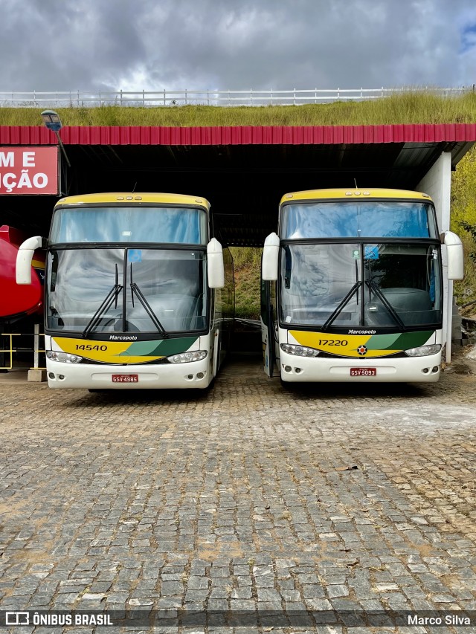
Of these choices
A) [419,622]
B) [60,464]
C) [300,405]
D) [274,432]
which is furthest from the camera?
[300,405]

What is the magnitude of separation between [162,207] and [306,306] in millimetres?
2947

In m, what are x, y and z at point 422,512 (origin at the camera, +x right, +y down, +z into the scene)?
(1.35, 1.44, 4.21)

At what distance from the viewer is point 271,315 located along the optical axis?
11.2 m

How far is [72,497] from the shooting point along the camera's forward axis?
4645 millimetres

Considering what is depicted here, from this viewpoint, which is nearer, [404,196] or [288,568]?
[288,568]

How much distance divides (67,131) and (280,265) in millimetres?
6916

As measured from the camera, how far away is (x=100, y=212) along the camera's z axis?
381 inches

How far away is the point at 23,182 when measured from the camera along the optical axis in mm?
13383

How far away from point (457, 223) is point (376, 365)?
1828 centimetres

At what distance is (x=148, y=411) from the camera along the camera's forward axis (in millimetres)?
8789

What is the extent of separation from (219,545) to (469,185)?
29.1 m

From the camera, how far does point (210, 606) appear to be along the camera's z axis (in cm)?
302

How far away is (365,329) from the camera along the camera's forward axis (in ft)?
30.6

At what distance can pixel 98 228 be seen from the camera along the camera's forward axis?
959cm

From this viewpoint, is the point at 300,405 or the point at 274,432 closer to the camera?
the point at 274,432

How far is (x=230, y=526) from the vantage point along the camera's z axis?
13.2 ft

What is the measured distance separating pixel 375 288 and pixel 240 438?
4.11m

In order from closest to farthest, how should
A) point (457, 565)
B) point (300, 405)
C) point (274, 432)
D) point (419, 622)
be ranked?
point (419, 622)
point (457, 565)
point (274, 432)
point (300, 405)

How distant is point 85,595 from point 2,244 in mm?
10646

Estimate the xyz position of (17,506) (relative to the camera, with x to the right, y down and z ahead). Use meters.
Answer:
(-1.72, 1.48, 4.45)

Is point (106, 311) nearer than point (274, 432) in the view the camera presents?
No

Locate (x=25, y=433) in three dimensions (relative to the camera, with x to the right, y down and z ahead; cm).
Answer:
(-265, 146, 715)
